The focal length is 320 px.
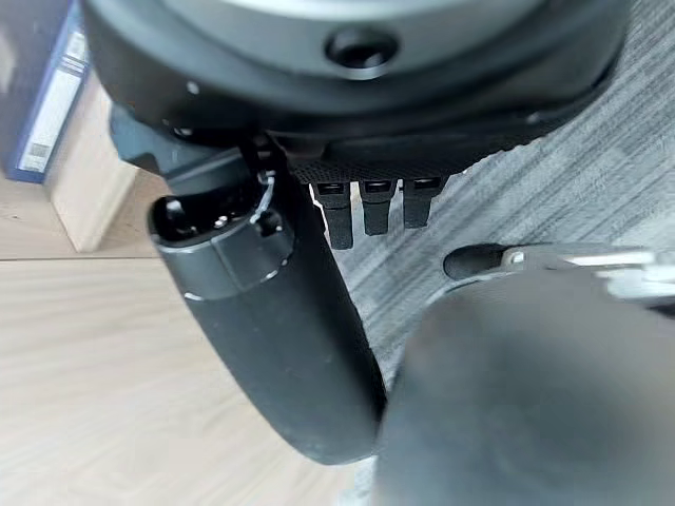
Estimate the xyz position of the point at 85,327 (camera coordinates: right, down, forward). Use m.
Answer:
(-0.263, 0.067, 0.339)

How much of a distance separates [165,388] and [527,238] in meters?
0.573

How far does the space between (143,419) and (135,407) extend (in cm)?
1.6

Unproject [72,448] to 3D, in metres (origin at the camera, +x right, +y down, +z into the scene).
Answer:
(-0.240, 0.169, 0.290)

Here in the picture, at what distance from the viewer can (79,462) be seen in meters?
0.290

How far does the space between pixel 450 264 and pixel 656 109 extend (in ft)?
1.184

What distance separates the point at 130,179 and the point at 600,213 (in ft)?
2.093

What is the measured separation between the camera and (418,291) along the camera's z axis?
615 mm

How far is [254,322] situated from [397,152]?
4.3 cm

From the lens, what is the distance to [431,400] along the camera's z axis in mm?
55

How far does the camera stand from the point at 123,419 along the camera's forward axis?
33.1 centimetres

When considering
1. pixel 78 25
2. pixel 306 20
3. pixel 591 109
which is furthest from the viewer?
pixel 591 109

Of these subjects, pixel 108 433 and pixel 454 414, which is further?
pixel 108 433

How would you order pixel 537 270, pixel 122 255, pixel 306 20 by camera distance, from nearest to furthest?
pixel 306 20, pixel 537 270, pixel 122 255

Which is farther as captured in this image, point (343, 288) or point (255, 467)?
point (255, 467)

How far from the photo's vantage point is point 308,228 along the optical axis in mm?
63

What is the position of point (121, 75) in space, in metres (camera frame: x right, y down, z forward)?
(-0.031, -0.027, 0.046)

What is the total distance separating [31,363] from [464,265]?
0.567 meters

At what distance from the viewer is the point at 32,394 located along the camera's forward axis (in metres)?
0.284

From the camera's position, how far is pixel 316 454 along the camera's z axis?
88 mm

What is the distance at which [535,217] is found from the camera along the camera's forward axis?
526mm

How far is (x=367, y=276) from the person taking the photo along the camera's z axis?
2.168ft

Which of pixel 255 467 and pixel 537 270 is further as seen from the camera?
pixel 255 467
